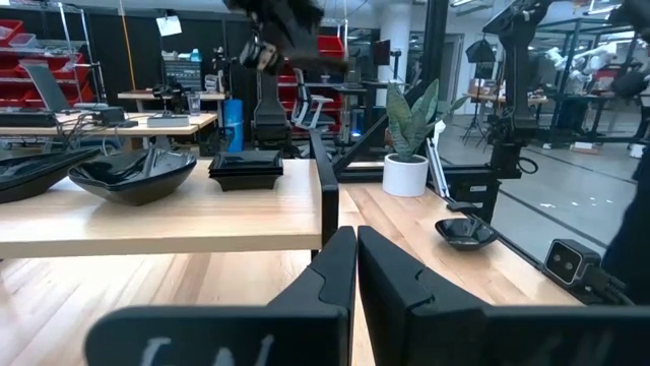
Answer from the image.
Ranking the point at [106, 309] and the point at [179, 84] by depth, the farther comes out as the point at [179, 84].
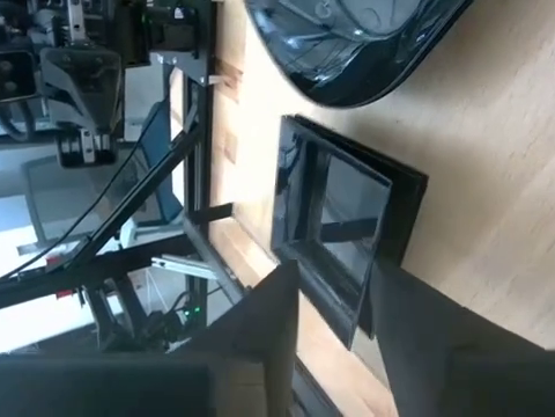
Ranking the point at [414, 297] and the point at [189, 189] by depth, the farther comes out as the point at [189, 189].
